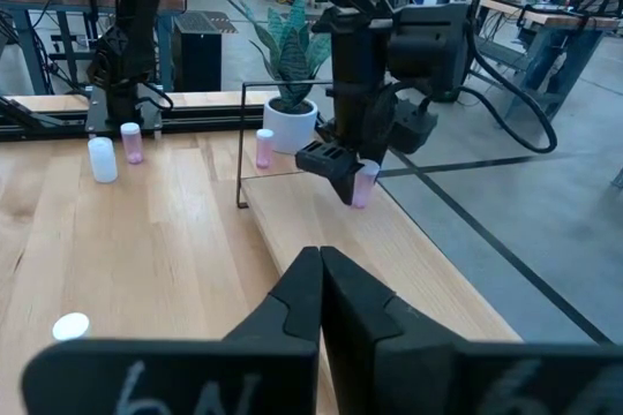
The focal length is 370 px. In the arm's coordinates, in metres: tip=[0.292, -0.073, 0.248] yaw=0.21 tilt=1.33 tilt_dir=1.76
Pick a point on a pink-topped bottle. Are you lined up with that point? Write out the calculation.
Pink-topped bottle: at (367, 173)
Where the gripper would land, going straight down: below the picture
Error right in the picture ≈ 0.117 m
Error up in the picture ≈ 0.332 m
Picture right, in the arm's axes = (cos(yaw), sin(yaw)) = (cos(0.21), sin(0.21)) = (0.978, 0.208)
Picture up, in the arm's axes = (-sin(yaw), cos(yaw)) = (-0.208, 0.978)
Move = error right × picture right + error up × picture up = 0.117 × (0.978, 0.208) + 0.332 × (-0.208, 0.978) = (0.045, 0.349) m
New position = tip + move = (0.292, -0.073) + (0.045, 0.349) = (0.337, 0.276) m
Length of the move = √(0.045² + 0.349²) = 0.352 m
Lined up (within 0.02 m)? 0.352 ≥ 0.02, so no
